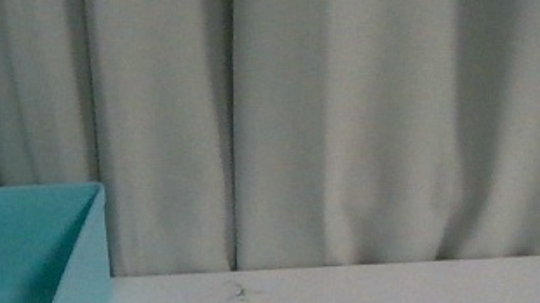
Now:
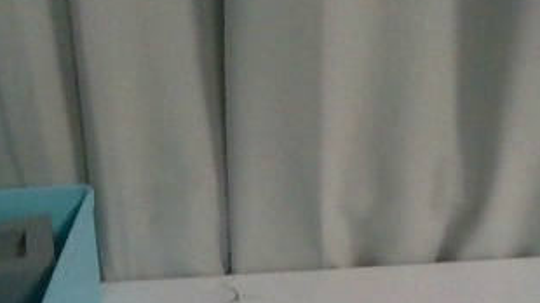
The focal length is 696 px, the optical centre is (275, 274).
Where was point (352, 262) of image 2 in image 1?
[354, 259]
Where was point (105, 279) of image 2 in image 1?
[115, 274]
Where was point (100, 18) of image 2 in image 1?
[114, 21]
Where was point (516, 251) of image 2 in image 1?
[514, 250]
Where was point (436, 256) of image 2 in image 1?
[436, 255]
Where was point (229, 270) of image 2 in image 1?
[234, 267]
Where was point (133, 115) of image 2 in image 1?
[144, 115]
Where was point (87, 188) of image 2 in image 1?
[99, 186]
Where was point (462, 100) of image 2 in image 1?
[461, 102]
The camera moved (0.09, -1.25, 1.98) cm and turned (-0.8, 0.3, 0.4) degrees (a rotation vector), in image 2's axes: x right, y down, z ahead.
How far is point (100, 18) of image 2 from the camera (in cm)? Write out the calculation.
Same point in image 1: (114, 21)
Lens distortion: small
Without the rotation = (114, 21) rotated by (0.8, -0.3, -0.4) degrees = (108, 11)
Parallax in x = 108 − 100 = 8 px, too small to triangulate
Estimated depth ≈ 48.9 cm
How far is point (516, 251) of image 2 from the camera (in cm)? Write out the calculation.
Same point in image 1: (514, 250)
Lens distortion: small
Without the rotation = (514, 250) rotated by (0.8, -0.3, -0.4) degrees = (510, 239)
Parallax in y = 239 − 251 = -12 px
Pixels from centre = 239 − 274 = -35 px
Depth = (focal length × move down − pixels from centre × move ahead) ÷ parallax = (696 × (-1.25) − (-35) × 1.98) ÷ (-12) = (-870 − (-69.3)) ÷ (-12) = -800.7 ÷ (-12) = 66.7 cm
